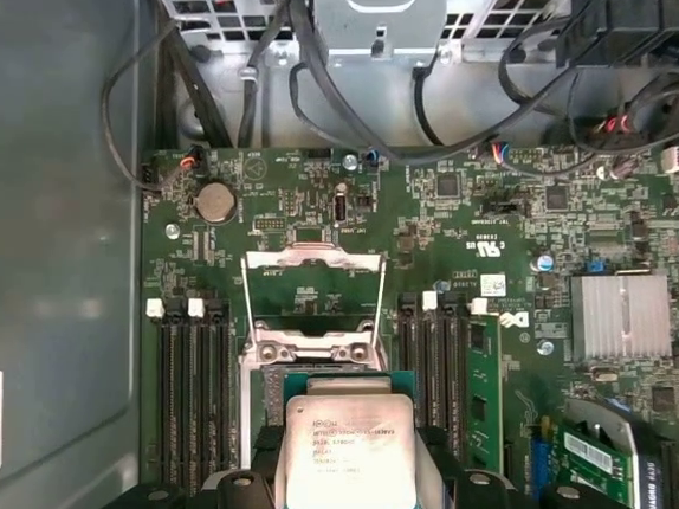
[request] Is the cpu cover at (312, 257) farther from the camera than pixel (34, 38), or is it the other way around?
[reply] cpu cover at (312, 257)
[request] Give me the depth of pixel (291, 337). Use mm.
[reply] 236
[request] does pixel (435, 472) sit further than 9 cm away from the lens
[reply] Yes.
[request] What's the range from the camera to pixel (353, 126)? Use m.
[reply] 0.208
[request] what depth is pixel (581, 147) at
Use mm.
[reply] 243
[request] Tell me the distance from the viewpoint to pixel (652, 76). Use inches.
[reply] 9.7
